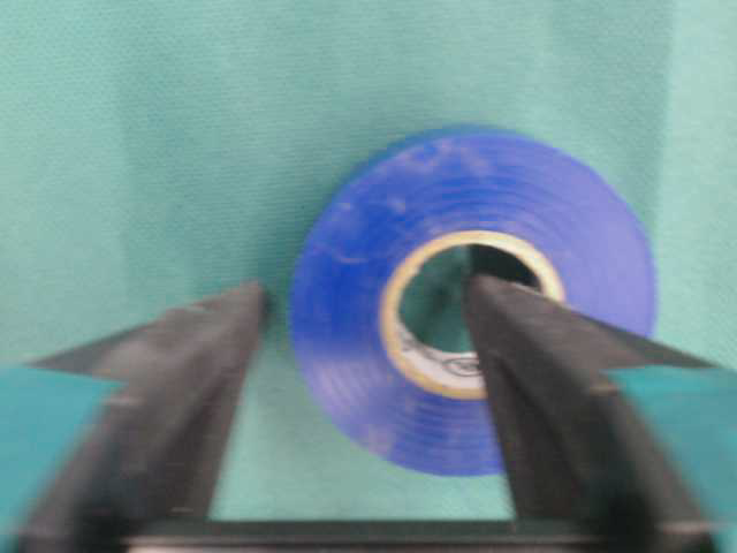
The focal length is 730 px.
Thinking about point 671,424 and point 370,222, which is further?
point 370,222

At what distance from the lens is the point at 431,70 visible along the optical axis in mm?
157

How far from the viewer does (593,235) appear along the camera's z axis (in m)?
0.148

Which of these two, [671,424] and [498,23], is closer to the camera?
[671,424]

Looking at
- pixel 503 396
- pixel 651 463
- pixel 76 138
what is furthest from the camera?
pixel 76 138

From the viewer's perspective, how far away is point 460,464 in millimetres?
162

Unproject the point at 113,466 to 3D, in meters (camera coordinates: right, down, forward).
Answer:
(-0.030, 0.024, 0.089)

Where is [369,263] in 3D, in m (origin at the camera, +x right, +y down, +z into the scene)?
(0.002, -0.002, 0.150)

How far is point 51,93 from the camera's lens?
0.159 meters

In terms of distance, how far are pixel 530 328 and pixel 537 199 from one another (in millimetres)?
33

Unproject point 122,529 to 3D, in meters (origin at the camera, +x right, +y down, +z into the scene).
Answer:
(-0.029, 0.032, 0.089)

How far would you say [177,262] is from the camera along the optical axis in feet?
0.555

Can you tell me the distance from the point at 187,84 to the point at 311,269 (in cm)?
4.9

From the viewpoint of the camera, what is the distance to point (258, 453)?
0.182 meters

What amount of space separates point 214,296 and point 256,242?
2.5 cm

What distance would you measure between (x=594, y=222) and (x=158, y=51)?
0.322ft

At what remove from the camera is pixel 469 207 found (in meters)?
0.147

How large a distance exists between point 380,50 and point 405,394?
0.074 metres

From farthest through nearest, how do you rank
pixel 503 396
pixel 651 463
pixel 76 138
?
1. pixel 76 138
2. pixel 503 396
3. pixel 651 463

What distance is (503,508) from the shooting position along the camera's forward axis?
0.608ft

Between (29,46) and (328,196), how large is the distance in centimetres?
7.2

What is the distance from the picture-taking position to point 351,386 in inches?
6.24

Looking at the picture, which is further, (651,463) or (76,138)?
(76,138)
